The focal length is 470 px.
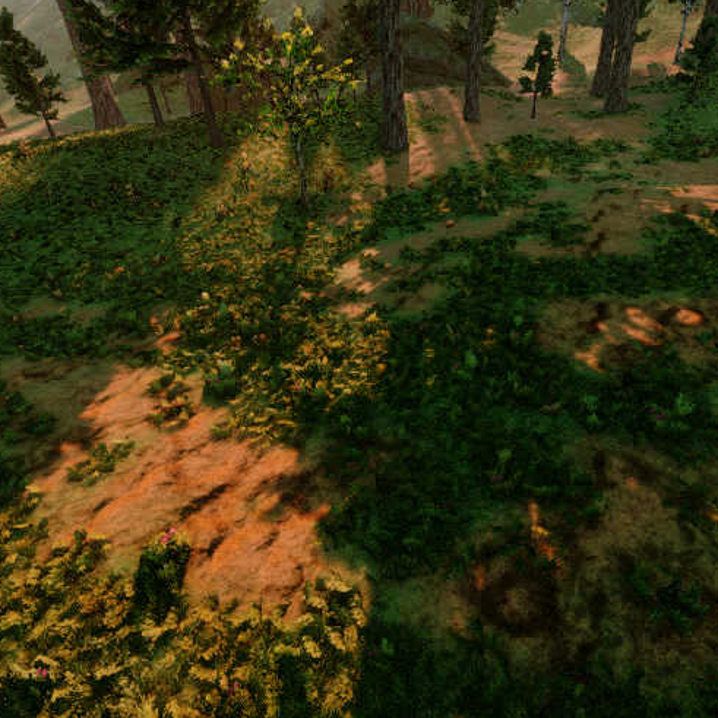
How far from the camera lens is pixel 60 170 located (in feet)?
69.9

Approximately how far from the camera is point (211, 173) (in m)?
19.8

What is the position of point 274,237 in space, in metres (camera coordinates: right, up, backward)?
(-2.92, 4.11, -16.20)

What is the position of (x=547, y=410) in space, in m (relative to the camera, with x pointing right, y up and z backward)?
(2.93, -0.82, -7.31)

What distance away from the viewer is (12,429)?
342 inches

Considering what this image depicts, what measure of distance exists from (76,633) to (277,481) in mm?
2963

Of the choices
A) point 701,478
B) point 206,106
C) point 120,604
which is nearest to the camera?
point 120,604

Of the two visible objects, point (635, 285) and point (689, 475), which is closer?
point (689, 475)

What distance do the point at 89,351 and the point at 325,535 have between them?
8142mm

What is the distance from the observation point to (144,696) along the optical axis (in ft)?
13.9

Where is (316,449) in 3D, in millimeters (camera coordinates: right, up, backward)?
(-683, -1461, -7382)

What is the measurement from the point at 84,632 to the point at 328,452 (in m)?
3.74

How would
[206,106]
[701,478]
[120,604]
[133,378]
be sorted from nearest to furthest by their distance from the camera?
[120,604] < [701,478] < [133,378] < [206,106]

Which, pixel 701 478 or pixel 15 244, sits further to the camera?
pixel 15 244

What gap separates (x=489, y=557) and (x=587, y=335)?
5186 millimetres

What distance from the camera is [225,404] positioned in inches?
342

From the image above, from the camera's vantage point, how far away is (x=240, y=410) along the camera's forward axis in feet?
27.5

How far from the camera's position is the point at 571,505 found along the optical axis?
19.7 feet

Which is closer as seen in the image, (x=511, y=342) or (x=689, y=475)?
(x=689, y=475)

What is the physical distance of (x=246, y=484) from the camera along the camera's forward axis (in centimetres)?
693

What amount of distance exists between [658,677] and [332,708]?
3.15 metres

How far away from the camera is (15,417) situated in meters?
8.89

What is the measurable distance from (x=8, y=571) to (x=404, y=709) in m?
5.48
